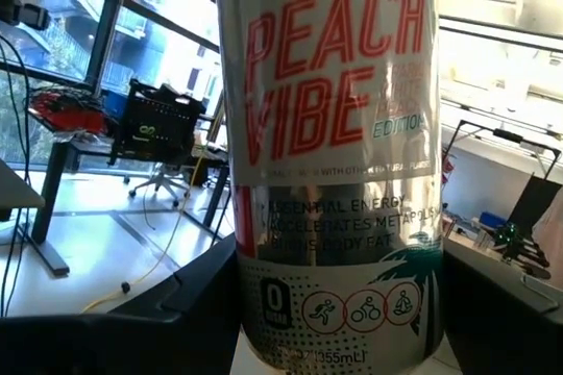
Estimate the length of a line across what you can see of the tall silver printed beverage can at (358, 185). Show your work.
Actual size ≈ 5.0 cm
Edges: (232, 189), (439, 183)
Apparent size = √((439 - 232)² + (189 - 183)²) = 207 px
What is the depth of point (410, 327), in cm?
7.7
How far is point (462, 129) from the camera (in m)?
3.989
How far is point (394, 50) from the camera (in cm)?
7.3
